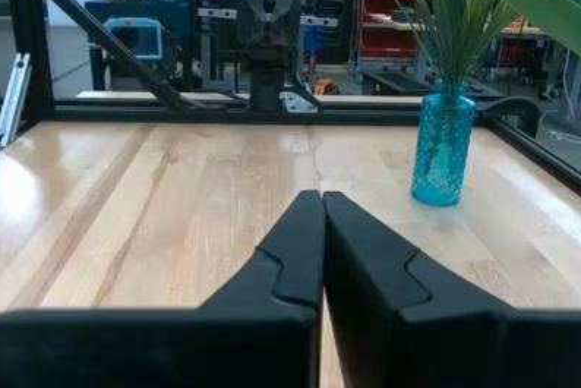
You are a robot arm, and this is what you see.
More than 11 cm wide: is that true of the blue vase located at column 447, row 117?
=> no
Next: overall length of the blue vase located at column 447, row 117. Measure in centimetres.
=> approximately 13.1 cm
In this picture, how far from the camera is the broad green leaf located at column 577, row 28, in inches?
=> approximately 7.4 in
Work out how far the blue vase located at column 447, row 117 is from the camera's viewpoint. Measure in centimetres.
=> approximately 49.0 cm
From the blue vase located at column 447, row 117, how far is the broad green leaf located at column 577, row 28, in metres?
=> approximately 0.309 m
